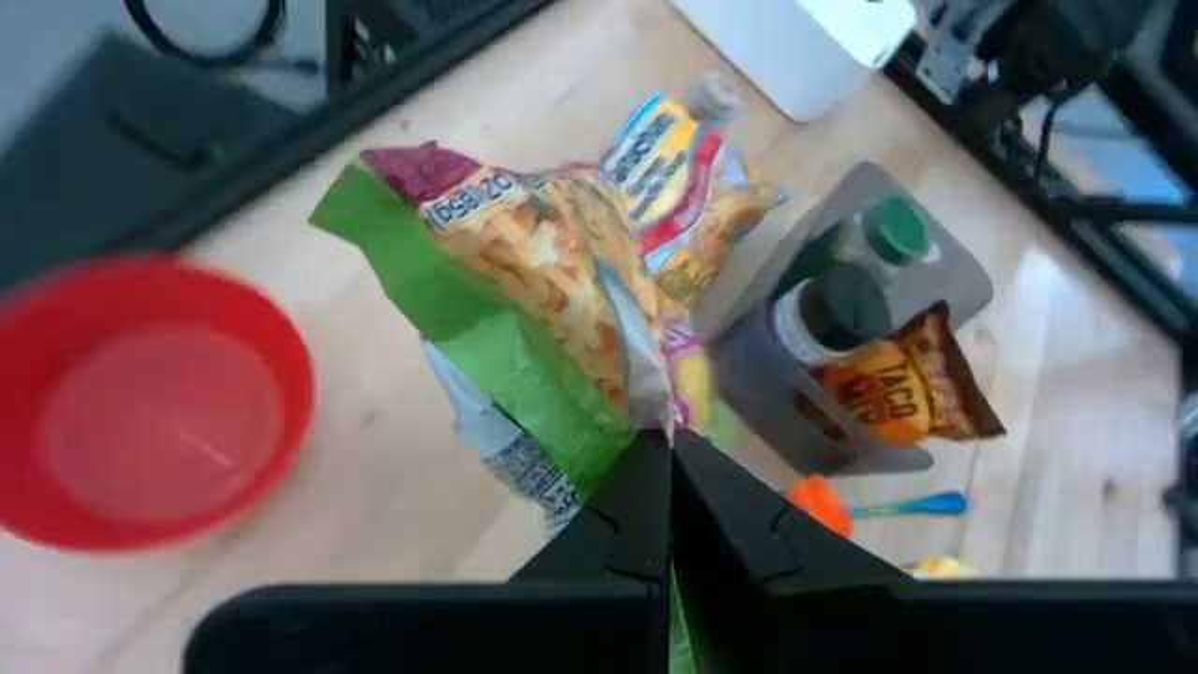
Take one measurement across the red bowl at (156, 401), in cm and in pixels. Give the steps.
True span ≈ 12.0 cm
Opposite edges: (157, 257), (157, 545)
Span in pixels = 545 − 257 = 288 px
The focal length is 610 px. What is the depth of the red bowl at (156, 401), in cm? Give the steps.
Depth = focal length × true span / span in pixels = 610 × 12.0 / 288 = 25.4 cm
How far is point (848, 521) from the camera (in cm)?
39.1
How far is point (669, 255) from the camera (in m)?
0.372
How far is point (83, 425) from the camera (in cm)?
25.5
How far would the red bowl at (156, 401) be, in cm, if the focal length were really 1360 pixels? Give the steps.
Depth = focal length × true span / span in pixels = 1360 × 12.0 / 288 = 56.7 cm
